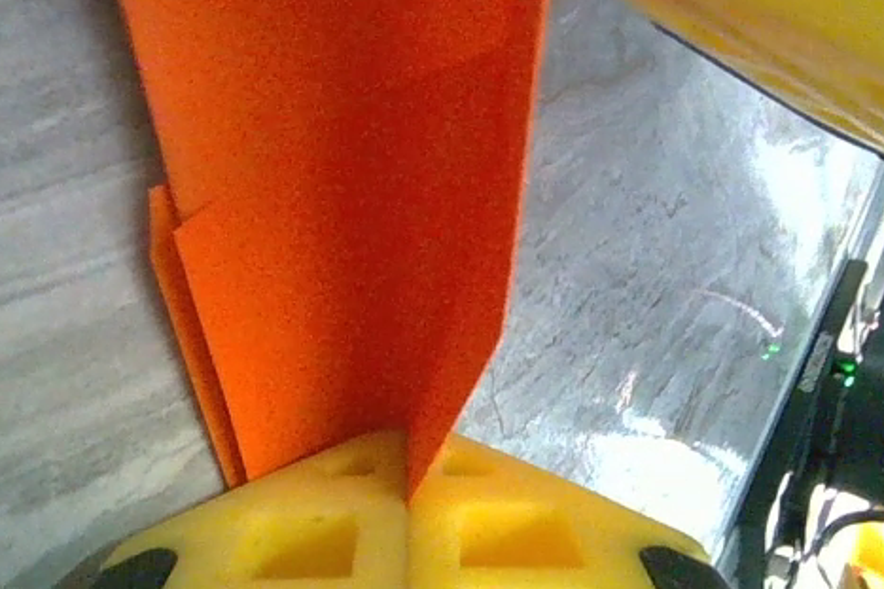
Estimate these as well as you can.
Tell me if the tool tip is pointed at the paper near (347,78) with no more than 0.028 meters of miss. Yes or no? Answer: No
